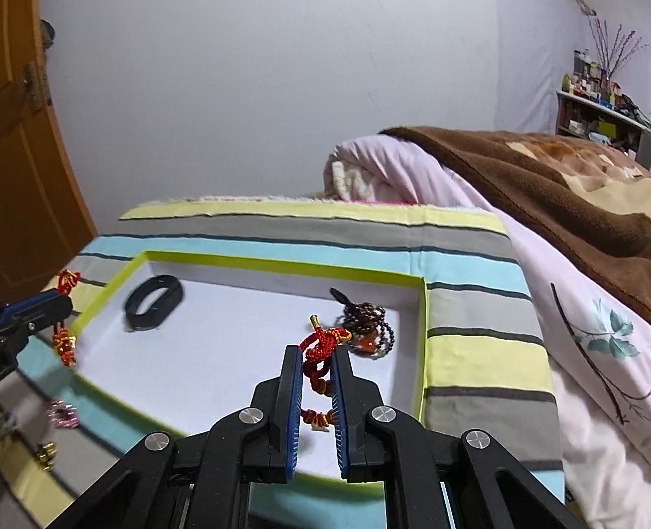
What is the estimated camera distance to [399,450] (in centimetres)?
6.0

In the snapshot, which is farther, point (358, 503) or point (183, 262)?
point (183, 262)

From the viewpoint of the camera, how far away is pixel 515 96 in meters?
1.364

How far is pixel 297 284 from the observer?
254 mm

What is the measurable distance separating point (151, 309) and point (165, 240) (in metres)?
0.158

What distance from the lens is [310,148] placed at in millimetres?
1271

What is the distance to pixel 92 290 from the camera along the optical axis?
289 mm

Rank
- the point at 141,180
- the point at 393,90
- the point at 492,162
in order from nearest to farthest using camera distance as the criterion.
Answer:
the point at 492,162
the point at 141,180
the point at 393,90

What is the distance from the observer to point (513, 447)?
134 mm

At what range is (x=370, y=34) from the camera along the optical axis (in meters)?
1.029

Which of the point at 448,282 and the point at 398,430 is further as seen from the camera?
the point at 448,282

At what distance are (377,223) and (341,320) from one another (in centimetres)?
14.7

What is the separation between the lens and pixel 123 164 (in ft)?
3.439

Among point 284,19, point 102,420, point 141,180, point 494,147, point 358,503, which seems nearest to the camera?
point 358,503

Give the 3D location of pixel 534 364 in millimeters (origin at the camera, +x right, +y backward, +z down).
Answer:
(155, -179, 71)

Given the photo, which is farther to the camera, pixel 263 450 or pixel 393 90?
pixel 393 90

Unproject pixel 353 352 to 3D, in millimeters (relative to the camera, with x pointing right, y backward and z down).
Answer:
(20, -208, 61)

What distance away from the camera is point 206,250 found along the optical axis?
330 mm

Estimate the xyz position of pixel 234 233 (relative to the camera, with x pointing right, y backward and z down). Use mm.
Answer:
(-107, -350, -37)

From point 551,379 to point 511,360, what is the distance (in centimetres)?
3.9

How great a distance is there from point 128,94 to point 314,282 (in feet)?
4.003

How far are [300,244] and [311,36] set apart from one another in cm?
111.7

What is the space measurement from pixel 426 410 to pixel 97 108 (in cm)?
141.7
